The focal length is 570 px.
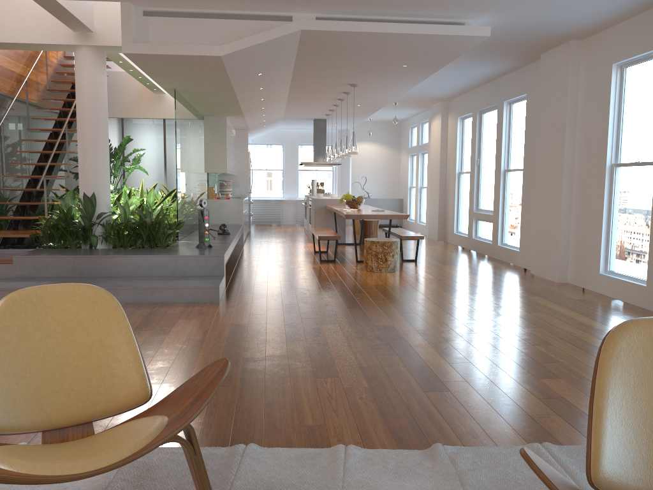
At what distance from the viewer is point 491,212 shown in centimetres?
895

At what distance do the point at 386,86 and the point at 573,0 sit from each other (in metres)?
3.58

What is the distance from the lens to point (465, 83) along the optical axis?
8995 mm

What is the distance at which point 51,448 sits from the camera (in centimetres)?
171

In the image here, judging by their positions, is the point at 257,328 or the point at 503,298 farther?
the point at 503,298

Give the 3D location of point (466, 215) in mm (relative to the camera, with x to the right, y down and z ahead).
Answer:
(2510, -532, 10141)

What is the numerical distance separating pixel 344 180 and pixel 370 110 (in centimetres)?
446

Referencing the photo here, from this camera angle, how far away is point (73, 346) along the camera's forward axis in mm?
2046

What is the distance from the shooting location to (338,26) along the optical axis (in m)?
5.24

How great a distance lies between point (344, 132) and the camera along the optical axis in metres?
15.1

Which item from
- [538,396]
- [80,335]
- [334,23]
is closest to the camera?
[80,335]

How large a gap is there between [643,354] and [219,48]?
14.8 ft

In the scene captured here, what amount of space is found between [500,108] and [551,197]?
7.63 feet

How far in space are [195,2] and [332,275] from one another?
3.37 m

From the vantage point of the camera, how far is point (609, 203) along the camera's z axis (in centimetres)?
583

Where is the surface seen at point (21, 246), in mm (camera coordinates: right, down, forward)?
(-3545, 19, 6570)

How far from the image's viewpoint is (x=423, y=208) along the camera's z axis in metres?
13.0

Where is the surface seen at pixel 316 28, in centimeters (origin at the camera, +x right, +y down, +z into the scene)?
(-9, -200, 522)

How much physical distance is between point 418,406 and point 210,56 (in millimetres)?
3770

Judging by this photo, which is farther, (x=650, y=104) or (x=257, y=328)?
(x=650, y=104)

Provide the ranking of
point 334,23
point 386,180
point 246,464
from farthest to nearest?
point 386,180 > point 334,23 > point 246,464

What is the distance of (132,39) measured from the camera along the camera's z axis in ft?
16.8

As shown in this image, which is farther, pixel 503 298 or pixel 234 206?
pixel 234 206
